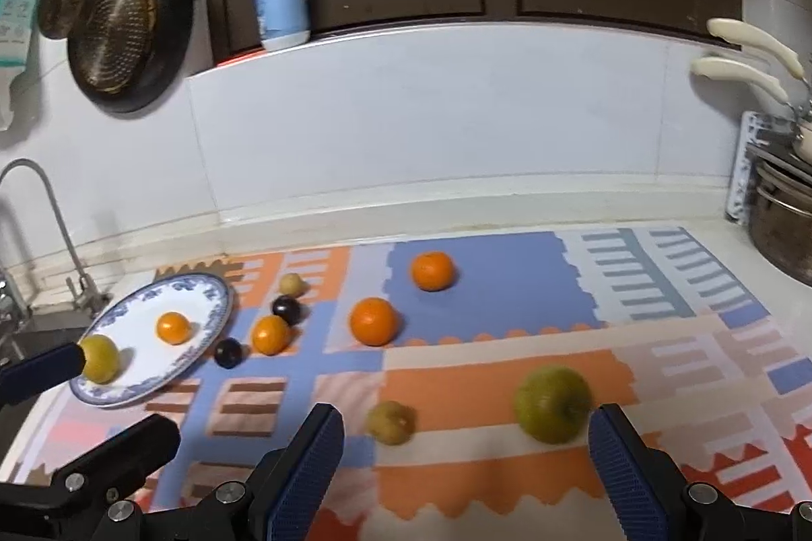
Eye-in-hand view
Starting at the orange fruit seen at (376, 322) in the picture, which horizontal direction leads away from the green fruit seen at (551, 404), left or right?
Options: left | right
left
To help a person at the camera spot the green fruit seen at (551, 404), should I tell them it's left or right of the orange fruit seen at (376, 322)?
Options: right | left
right
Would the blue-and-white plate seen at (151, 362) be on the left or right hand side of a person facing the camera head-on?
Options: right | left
right
